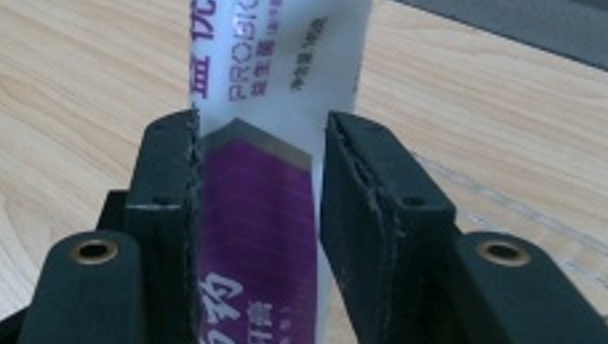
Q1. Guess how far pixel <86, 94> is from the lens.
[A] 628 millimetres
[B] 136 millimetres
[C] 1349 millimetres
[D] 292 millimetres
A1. D

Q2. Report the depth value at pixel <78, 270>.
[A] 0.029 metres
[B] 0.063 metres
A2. B

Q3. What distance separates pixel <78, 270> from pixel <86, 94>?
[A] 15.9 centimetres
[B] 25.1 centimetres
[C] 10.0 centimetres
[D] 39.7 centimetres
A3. B

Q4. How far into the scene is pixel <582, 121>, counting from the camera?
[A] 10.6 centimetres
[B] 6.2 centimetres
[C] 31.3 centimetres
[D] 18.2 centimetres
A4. C

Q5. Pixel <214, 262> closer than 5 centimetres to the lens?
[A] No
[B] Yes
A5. A

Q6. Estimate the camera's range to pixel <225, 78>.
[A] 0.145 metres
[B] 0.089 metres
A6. B

